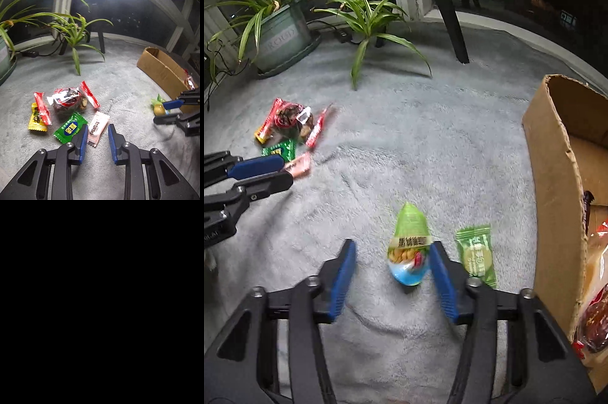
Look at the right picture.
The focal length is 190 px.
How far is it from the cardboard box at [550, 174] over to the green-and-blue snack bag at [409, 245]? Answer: It's about 0.103m.
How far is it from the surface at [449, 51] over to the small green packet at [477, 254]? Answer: It's about 0.242m.
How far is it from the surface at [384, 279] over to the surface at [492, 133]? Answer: It's about 0.147m.
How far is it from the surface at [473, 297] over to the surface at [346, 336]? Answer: It's about 0.103m.
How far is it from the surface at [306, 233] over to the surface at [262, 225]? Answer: It's about 0.058m.
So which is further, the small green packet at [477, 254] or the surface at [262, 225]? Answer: That's the surface at [262, 225].
